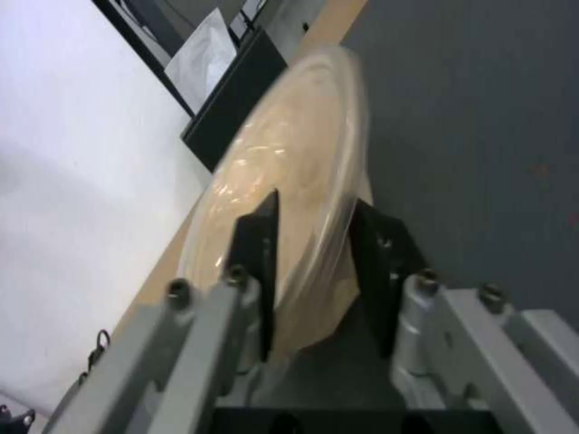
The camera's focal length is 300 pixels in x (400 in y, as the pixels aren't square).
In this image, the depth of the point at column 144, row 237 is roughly 23.3 in.
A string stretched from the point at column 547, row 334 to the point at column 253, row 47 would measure 19.1 in.
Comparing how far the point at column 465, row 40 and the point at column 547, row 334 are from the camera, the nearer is the point at column 547, row 334.
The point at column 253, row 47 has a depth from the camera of 18.8 in.
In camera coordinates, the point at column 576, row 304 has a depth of 3.9 in.
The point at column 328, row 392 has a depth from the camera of 6.0 in.
